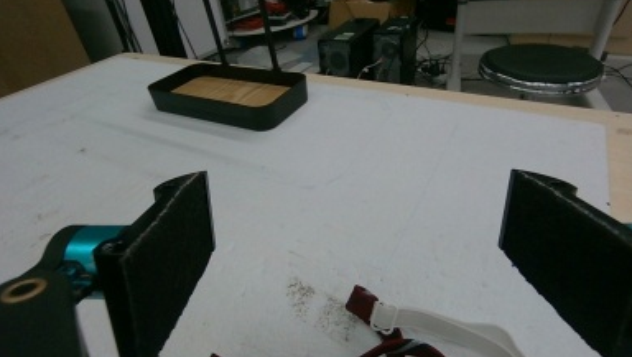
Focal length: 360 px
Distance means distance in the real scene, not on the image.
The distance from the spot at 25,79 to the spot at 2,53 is 13.1 cm.
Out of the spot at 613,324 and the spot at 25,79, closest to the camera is the spot at 613,324.
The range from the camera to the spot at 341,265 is 23.5 cm.
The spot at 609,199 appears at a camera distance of 25.6 cm.
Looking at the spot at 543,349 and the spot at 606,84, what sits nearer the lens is the spot at 543,349.
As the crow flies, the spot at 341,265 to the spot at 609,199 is 20.2 cm.
